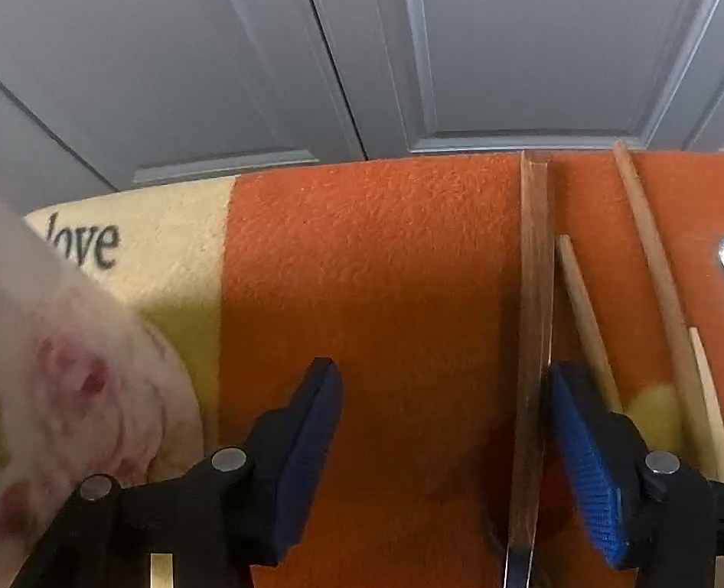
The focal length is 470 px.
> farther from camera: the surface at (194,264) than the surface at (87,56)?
no
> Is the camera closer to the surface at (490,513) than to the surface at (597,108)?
yes
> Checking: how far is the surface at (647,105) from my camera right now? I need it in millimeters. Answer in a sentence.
The camera's distance to the surface at (647,105) comes out to 451mm.
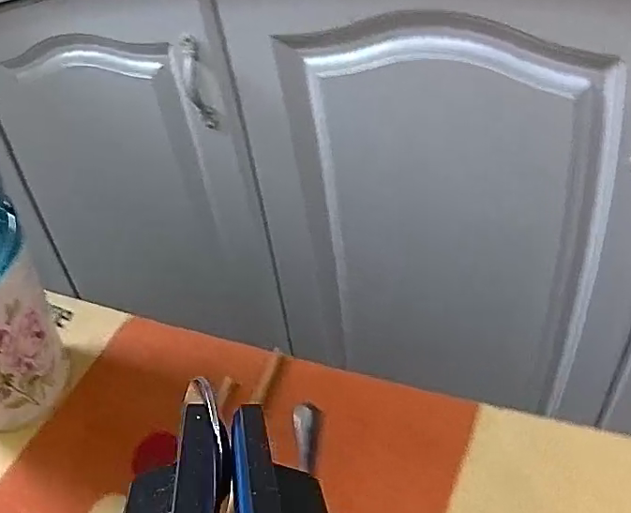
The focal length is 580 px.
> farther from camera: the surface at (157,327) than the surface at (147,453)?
yes
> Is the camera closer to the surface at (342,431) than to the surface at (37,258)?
yes
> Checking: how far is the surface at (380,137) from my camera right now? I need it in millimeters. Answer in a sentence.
The camera's distance to the surface at (380,137) comes out to 557mm.
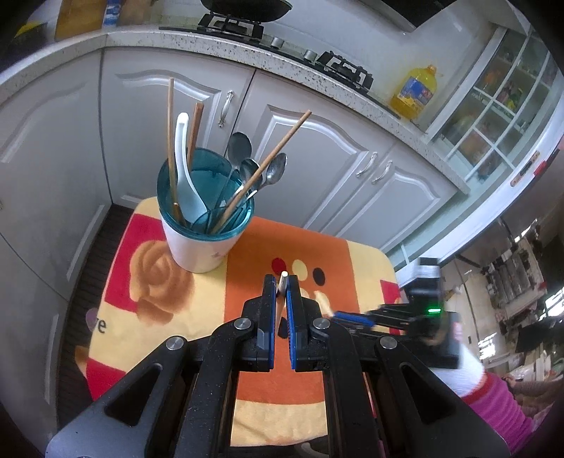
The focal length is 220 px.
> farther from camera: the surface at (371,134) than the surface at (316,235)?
yes
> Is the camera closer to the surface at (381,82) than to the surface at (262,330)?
no
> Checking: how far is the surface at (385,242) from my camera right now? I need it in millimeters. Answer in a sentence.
The camera's distance to the surface at (385,242) comes out to 985mm.
